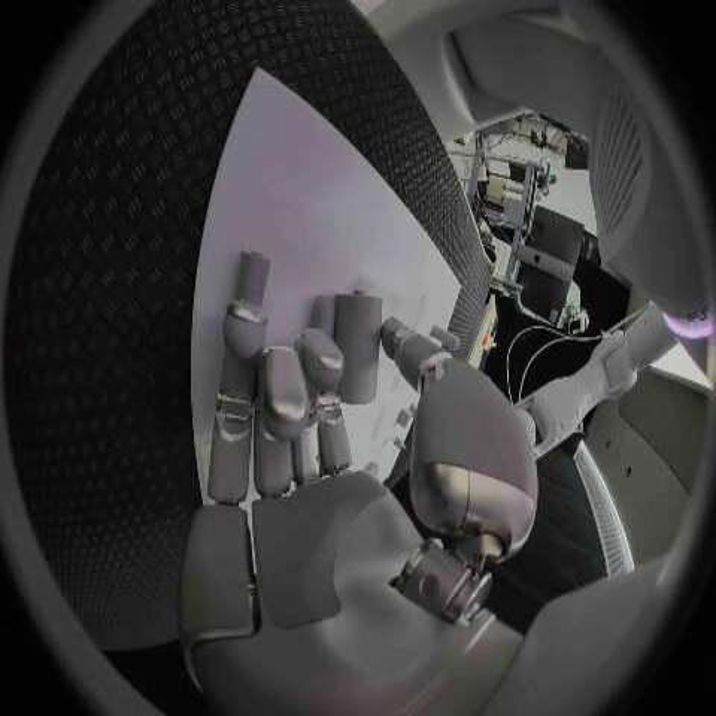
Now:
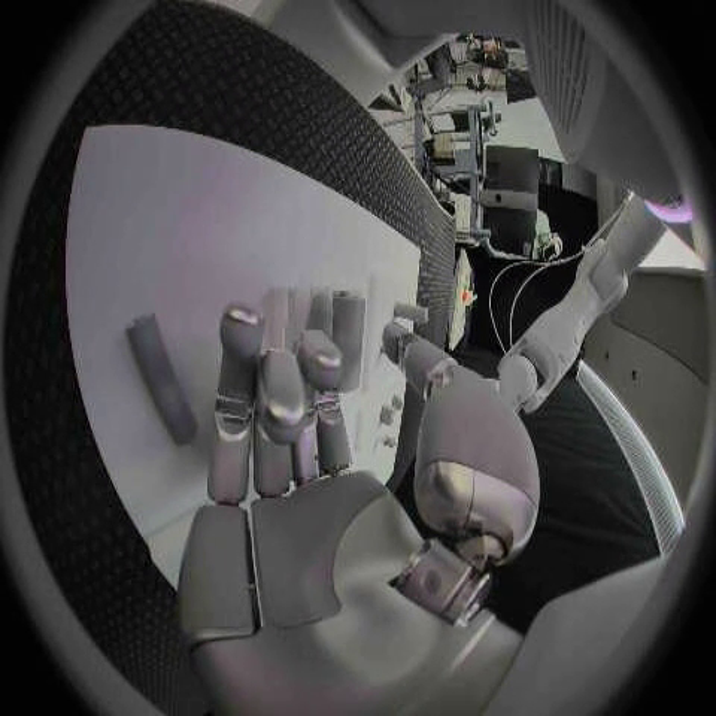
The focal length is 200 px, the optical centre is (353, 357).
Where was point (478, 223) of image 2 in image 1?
[513, 275]
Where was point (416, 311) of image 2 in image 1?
[448, 337]
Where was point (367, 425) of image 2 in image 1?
[384, 419]
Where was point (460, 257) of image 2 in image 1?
[489, 302]
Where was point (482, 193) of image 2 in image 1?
[523, 248]
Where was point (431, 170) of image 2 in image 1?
[480, 211]
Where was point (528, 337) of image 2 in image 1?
[536, 397]
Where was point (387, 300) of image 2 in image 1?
[425, 317]
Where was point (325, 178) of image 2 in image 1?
[408, 202]
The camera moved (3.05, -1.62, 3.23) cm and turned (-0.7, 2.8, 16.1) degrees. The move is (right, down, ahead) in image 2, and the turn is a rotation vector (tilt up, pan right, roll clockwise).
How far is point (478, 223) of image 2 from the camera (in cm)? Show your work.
Match in image 1: (513, 275)
Lens distortion: too large to triangulate
Depth by eye ≈ 91.2 cm
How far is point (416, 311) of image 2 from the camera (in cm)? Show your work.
Match in image 1: (448, 337)
Lens distortion: too large to triangulate
Depth by eye ≈ 23.3 cm
